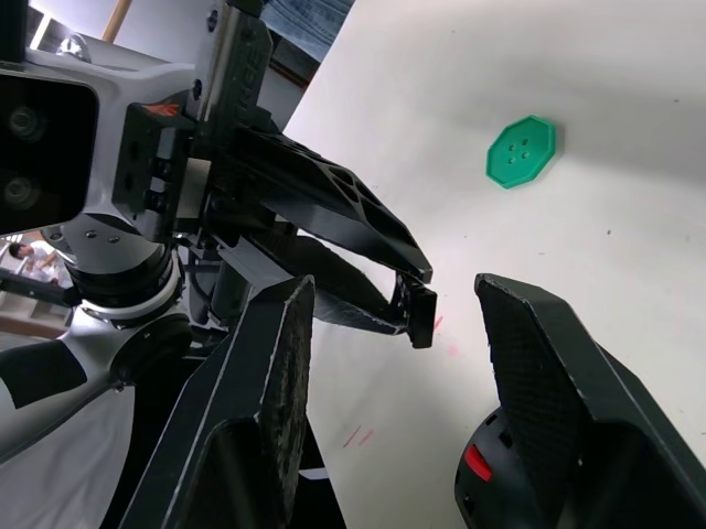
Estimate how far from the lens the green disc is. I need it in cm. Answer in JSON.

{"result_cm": 26.2}

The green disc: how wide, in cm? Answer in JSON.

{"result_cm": 4.5}

